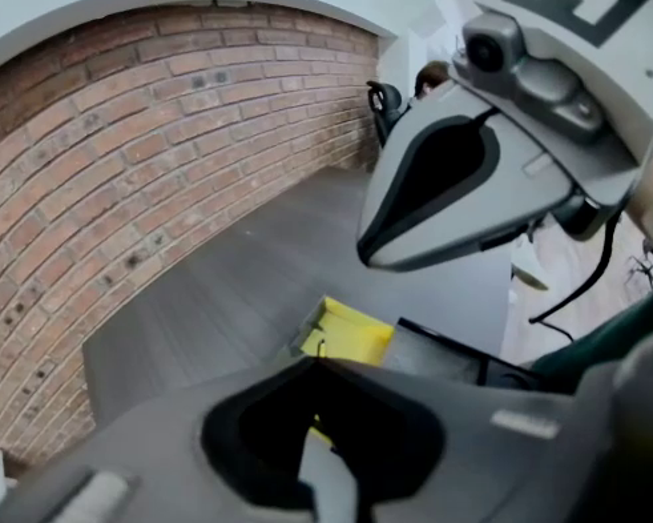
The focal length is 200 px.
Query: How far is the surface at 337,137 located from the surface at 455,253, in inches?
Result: 39.6 inches
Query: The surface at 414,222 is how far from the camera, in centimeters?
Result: 9.5 centimeters
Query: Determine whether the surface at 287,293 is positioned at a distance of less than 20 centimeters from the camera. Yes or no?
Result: No
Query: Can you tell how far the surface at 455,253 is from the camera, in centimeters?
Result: 8.7 centimeters
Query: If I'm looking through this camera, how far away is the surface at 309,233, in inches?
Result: 22.2 inches
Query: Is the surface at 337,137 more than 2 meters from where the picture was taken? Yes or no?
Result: No
